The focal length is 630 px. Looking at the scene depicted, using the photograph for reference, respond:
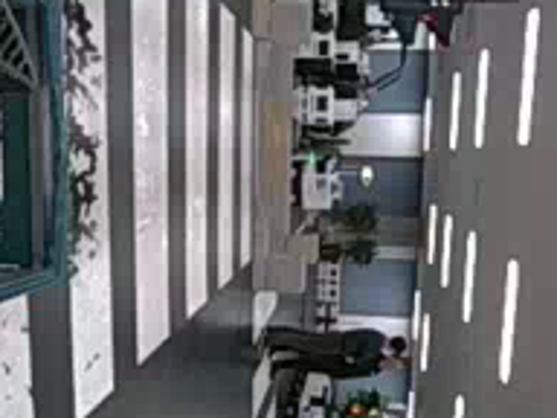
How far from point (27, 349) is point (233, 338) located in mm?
3710

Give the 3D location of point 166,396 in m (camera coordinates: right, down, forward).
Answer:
(-0.671, 1.125, 3.684)

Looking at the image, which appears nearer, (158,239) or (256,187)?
(158,239)

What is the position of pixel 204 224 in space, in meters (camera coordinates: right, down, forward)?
(-0.529, 0.120, 4.486)

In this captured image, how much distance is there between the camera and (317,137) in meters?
10.035

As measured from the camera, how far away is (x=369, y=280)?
538.85 inches

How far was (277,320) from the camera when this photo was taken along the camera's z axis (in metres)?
8.693

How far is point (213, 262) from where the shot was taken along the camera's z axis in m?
4.782

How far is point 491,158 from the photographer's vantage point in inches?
296.68

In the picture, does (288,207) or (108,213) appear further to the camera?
(288,207)

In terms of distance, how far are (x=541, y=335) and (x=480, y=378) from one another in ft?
7.790

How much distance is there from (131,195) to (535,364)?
12.931 feet

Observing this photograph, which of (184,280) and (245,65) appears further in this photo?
(245,65)

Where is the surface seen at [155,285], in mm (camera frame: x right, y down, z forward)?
(-683, 429, 3451)

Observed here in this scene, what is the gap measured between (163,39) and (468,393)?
6273 millimetres

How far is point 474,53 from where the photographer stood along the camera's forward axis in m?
8.963

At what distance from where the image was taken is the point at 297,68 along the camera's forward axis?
8946 millimetres

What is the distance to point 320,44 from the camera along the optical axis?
29.071 feet

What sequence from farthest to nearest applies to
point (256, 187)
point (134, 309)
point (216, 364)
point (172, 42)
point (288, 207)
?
point (288, 207) → point (256, 187) → point (216, 364) → point (172, 42) → point (134, 309)

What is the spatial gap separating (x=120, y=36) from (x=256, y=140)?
3731mm

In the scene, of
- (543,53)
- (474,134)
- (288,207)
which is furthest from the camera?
(474,134)

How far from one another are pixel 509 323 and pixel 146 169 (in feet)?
14.442

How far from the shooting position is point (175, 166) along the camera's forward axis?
3.777 m
